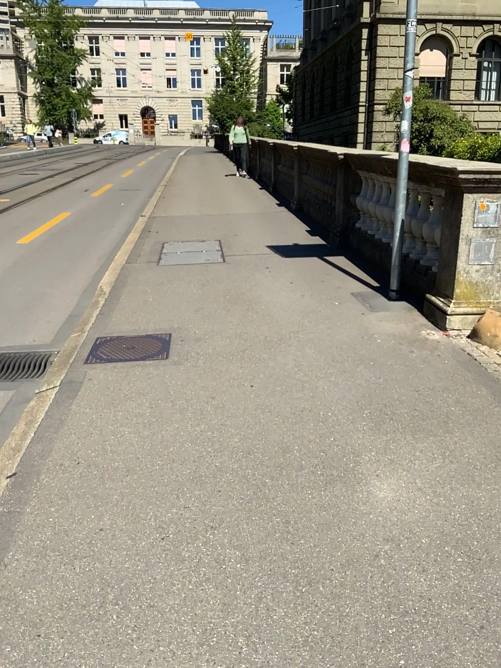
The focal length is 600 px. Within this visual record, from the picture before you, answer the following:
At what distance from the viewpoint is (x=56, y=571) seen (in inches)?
77.1

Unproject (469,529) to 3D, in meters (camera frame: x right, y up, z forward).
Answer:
(0.76, -0.68, 2.09)

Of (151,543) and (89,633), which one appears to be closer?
(89,633)

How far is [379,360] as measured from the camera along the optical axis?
11.9 feet

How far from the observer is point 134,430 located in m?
2.83

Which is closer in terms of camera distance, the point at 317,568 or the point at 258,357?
the point at 317,568

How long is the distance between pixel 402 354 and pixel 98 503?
6.98ft

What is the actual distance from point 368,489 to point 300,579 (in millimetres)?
562

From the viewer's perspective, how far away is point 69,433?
2.83 meters

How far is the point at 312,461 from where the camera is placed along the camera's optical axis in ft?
8.30

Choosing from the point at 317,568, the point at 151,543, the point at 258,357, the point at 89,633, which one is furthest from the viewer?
the point at 258,357

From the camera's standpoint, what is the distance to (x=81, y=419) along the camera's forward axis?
2957 mm

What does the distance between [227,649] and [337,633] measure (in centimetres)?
31

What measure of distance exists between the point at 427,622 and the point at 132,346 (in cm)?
260

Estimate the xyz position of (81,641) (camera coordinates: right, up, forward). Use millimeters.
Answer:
(-471, -857, 1687)

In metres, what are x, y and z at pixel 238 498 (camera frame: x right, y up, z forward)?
(-0.04, -0.63, 2.30)

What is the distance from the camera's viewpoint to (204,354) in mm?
3744

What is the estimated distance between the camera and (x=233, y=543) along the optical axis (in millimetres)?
2055

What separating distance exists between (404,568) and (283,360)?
1.85 meters

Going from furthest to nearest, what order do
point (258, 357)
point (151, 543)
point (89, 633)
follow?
point (258, 357), point (151, 543), point (89, 633)

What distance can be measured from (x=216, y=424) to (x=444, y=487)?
1.07 metres

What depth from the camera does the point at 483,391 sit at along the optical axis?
10.4 ft
